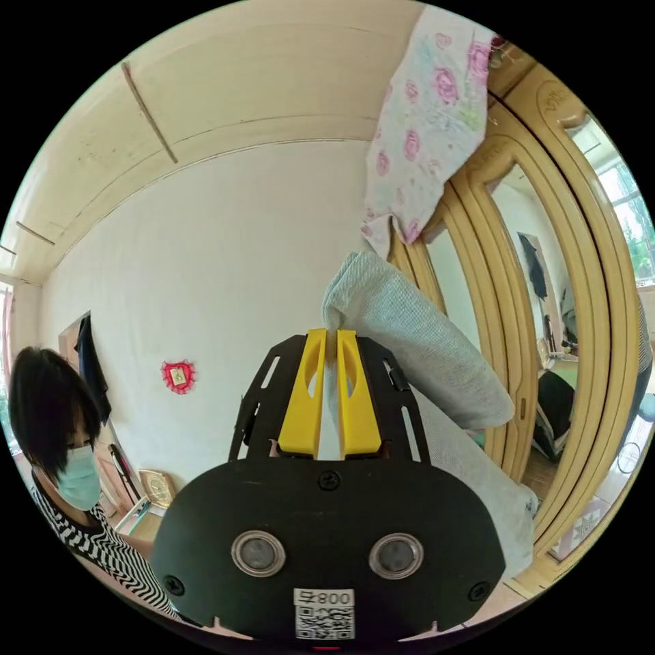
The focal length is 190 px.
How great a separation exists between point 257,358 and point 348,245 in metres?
0.67

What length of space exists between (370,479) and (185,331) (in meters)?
0.98

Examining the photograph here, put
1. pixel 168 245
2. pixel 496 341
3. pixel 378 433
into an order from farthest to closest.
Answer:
1. pixel 168 245
2. pixel 496 341
3. pixel 378 433

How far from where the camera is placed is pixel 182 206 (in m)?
0.66

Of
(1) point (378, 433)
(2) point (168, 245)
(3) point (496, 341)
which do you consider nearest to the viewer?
(1) point (378, 433)

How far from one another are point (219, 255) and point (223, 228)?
135 mm

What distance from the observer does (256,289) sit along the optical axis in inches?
31.10

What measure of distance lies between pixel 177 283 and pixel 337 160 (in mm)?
1013

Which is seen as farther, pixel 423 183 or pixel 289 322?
pixel 289 322

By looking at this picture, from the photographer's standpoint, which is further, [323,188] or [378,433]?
[323,188]

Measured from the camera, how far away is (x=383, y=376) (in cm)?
8.3

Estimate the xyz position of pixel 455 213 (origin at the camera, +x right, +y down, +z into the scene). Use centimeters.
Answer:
(27.4, -25.6, 32.0)

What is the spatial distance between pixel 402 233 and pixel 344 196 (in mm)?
490

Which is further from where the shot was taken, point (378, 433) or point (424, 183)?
point (424, 183)

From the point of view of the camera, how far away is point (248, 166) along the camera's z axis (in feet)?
2.32

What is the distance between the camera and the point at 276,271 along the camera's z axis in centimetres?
79.7

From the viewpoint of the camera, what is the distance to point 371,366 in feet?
0.29

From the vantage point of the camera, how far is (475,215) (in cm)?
27.2

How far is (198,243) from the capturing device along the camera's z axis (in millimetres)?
712

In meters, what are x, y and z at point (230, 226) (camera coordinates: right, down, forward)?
(-0.463, -0.480, 0.735)

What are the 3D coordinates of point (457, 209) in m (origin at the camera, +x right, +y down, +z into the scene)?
(0.273, -0.260, 0.309)

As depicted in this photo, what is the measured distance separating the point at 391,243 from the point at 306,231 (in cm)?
40.5

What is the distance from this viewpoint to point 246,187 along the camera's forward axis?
2.368 feet
